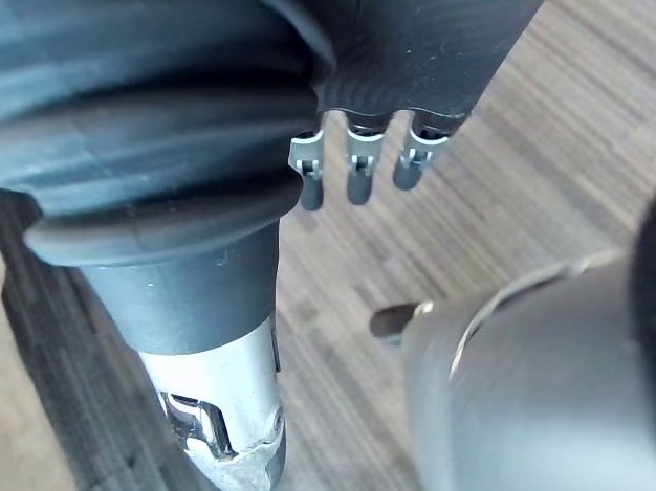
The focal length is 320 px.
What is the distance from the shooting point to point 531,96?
564 millimetres

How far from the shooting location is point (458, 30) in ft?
0.247

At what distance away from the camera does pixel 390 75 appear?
86mm

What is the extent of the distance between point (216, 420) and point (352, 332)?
0.503 m

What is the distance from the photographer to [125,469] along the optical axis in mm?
576

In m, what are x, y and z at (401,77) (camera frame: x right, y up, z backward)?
(0.020, 0.045, -0.087)

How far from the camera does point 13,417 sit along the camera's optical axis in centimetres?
33.1

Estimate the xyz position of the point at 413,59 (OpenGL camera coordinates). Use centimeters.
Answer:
(2.1, 4.7, -8.1)

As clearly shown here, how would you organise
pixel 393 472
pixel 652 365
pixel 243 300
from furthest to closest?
pixel 393 472
pixel 652 365
pixel 243 300

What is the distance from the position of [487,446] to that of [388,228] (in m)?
0.469

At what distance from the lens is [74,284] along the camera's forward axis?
68.1 cm

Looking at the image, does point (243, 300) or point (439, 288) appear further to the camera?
point (439, 288)

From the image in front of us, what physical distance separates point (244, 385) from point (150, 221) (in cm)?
4.0

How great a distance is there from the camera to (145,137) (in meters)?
0.043

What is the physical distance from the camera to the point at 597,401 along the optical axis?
0.091 meters

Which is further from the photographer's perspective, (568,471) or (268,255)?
(568,471)

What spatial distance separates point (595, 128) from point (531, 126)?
94mm

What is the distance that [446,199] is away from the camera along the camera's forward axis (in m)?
0.561

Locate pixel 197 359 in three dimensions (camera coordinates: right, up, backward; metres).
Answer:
(-0.026, -0.023, -0.061)

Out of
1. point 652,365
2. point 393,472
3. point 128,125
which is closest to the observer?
point 128,125

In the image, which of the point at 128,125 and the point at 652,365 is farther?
the point at 652,365

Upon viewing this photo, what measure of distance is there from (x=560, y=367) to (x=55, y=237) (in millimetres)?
138

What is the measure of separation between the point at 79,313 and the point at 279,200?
0.821 meters
